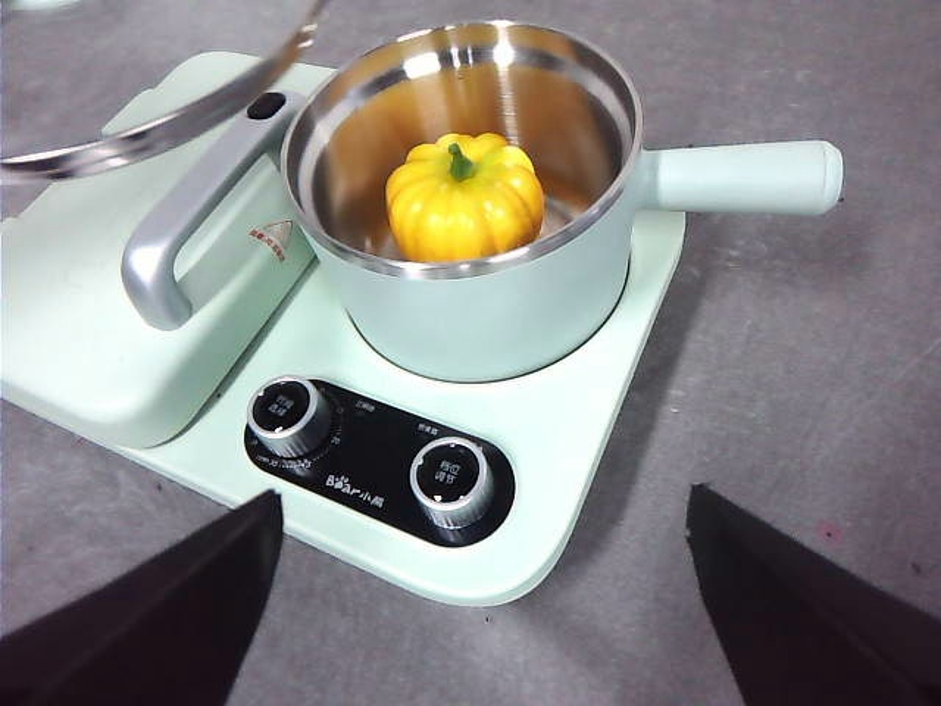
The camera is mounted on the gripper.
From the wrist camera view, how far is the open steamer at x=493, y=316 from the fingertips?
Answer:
Around 6.2 inches.
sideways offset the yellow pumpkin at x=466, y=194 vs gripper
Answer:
Left 0.3 inches.
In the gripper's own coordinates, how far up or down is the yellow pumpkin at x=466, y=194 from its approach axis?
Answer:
Up 1.1 inches.
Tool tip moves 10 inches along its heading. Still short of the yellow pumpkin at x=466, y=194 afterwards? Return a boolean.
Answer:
False
